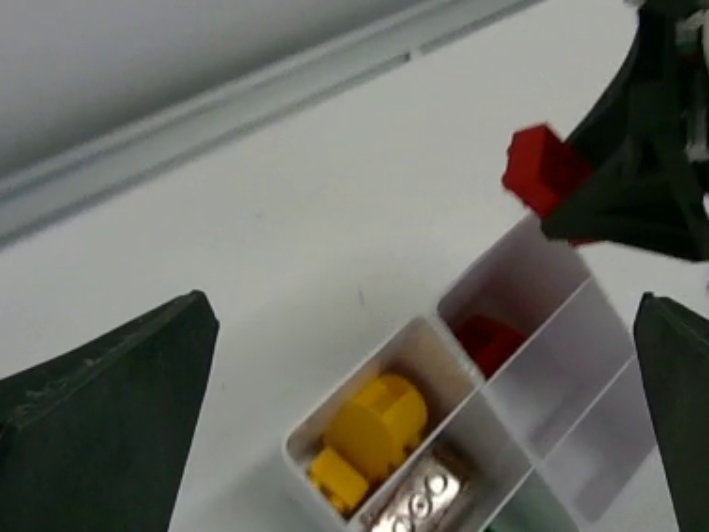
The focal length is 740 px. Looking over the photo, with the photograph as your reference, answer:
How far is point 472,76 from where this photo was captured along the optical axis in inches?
23.64

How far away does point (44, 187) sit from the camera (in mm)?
532

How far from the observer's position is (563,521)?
0.399 meters

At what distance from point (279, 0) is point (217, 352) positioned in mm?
264

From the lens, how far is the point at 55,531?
10.1cm

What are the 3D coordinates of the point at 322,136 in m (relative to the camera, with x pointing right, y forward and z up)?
(-0.023, 0.562, 0.099)

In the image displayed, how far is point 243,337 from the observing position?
0.494 meters

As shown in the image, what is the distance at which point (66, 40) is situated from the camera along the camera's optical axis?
471 millimetres

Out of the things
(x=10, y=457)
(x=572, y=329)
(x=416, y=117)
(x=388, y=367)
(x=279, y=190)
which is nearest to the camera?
(x=10, y=457)

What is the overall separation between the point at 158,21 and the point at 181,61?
0.049m

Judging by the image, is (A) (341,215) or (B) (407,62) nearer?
(A) (341,215)

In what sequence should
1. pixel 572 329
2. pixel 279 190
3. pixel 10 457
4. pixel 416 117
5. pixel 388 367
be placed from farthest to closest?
pixel 416 117
pixel 279 190
pixel 572 329
pixel 388 367
pixel 10 457

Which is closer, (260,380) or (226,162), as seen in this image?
(260,380)

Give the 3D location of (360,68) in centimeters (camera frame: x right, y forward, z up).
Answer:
(0.5, 60.5, 16.3)

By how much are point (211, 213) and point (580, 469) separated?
0.304m

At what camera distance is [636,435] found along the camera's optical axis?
466 millimetres

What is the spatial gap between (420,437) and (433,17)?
0.385 metres

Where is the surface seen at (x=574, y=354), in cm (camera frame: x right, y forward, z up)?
(14.6, 47.7, -5.9)

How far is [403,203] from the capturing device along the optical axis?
0.546 m

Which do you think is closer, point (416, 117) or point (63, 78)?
point (63, 78)

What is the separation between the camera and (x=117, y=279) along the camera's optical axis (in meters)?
0.502

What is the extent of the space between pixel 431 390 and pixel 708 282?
27.0 centimetres

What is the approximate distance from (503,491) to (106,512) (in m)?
0.318
